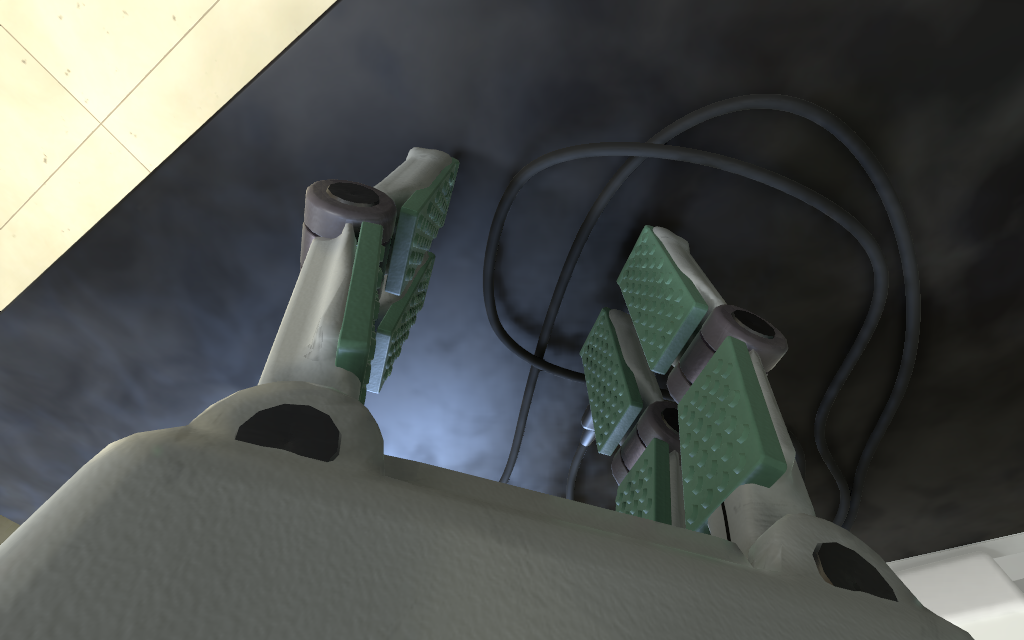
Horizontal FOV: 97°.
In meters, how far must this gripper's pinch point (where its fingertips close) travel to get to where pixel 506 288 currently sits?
0.033

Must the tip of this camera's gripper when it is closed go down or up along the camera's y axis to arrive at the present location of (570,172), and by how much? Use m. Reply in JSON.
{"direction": "up", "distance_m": 0.037}

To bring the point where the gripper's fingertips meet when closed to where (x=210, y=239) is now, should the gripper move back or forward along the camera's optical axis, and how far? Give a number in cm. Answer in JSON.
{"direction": "forward", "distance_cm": 2.8}

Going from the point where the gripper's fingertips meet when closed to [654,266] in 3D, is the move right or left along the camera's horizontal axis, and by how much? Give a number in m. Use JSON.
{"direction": "right", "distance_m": 0.034}

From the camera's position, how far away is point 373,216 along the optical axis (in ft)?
0.258

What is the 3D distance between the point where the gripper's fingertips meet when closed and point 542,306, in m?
0.036

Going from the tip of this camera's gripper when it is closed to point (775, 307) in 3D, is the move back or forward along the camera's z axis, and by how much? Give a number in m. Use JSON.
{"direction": "forward", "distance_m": 0.031}

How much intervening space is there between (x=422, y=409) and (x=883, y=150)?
0.597 feet

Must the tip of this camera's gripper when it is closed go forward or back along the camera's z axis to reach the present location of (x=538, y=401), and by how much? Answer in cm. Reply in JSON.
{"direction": "forward", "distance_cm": 6.0}

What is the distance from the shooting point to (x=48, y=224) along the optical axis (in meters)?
0.928

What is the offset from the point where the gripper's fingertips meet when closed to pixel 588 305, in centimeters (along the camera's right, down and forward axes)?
(2.4, 0.3, 3.4)

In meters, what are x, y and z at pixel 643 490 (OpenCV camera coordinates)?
(0.027, 0.035, 0.093)

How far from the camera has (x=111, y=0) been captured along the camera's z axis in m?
0.715

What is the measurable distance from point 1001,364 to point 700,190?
13.9 cm

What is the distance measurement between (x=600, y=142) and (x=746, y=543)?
0.107 meters

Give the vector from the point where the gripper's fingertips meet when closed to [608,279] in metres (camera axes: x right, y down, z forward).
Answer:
(0.030, -0.006, 0.028)

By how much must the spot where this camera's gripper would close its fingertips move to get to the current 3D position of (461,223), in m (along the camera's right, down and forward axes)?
(-0.021, -0.024, 0.020)

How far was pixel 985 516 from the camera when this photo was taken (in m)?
0.213

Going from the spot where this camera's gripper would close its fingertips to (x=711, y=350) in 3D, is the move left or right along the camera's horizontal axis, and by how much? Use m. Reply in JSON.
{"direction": "right", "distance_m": 0.037}

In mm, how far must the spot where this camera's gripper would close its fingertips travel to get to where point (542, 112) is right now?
52
